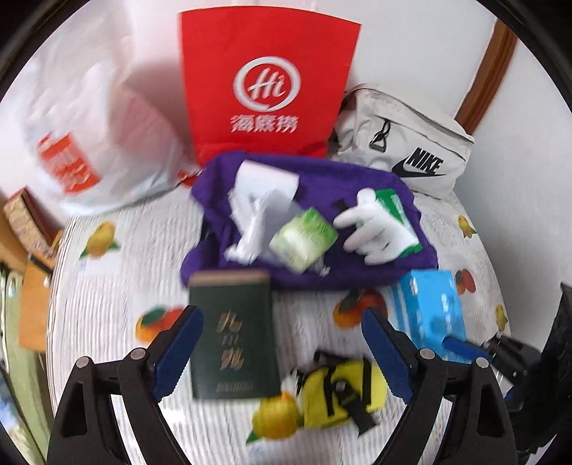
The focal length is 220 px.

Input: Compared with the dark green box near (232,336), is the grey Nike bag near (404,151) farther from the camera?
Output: yes
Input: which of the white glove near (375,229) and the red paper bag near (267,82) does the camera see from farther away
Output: white glove
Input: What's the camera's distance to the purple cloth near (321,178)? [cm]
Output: 36.1
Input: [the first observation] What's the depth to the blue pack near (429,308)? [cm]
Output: 21.6
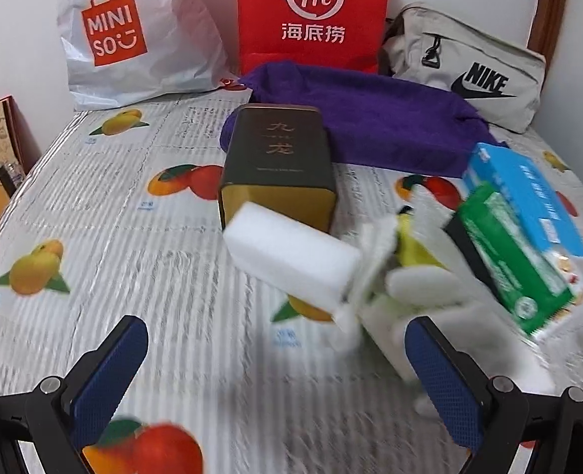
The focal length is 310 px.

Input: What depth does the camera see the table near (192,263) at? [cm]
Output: 22.2
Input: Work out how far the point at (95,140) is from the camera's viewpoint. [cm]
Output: 32.7
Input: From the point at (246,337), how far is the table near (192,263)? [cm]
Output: 7.2
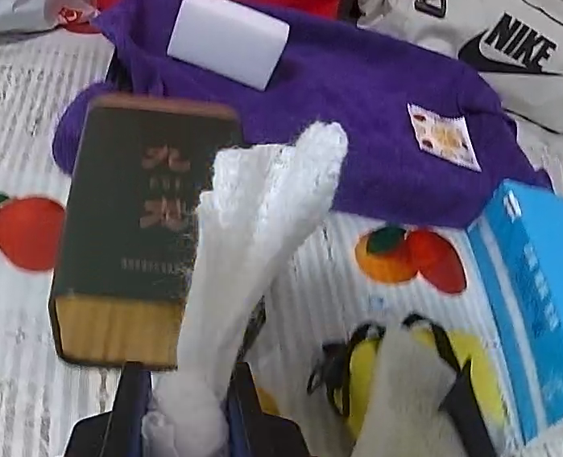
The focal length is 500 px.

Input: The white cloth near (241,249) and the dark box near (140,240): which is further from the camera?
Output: dark box
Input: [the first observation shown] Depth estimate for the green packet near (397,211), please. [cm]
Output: 33.2
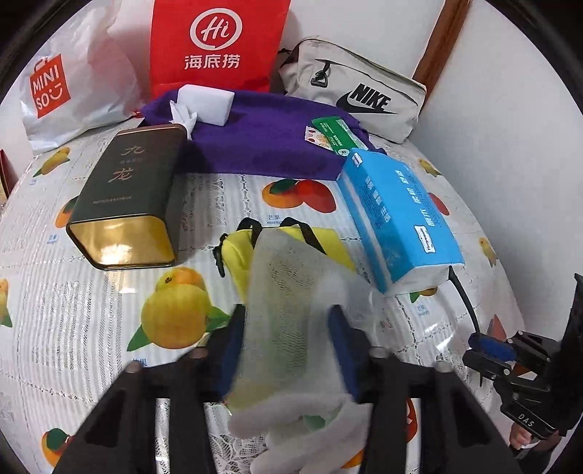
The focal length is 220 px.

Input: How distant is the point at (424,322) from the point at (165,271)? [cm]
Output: 23.8
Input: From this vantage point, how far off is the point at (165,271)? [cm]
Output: 15.6
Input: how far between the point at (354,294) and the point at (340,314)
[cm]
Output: 3.9
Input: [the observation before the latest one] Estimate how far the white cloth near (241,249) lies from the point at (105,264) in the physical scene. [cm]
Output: 9.1
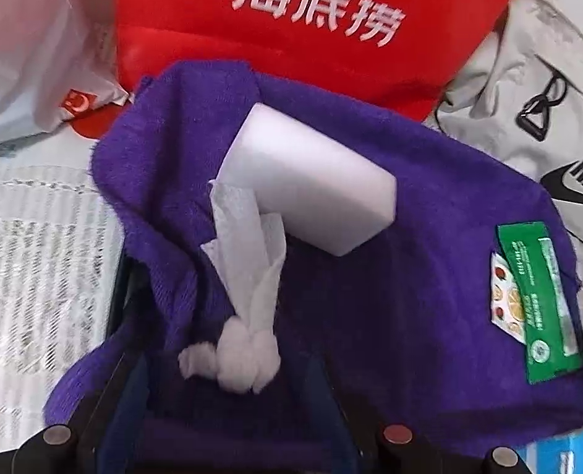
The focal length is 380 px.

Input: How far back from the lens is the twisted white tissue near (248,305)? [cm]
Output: 15.8
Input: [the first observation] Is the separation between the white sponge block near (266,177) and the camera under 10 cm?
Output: no
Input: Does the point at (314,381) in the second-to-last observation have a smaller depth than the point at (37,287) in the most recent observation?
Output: yes
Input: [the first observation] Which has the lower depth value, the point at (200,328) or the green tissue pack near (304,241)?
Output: point at (200,328)
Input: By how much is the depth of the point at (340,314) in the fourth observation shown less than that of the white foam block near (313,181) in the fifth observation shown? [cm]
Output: 6.0
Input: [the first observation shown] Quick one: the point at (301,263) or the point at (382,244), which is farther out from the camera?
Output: point at (382,244)
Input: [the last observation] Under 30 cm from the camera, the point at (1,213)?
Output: yes
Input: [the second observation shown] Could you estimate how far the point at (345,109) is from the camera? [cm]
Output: 40.0
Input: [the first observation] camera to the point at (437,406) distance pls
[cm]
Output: 4.1
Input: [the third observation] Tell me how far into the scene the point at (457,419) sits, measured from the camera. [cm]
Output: 17.8
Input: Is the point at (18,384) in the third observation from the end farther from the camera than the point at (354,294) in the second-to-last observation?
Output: yes
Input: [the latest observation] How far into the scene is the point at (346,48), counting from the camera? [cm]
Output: 21.1
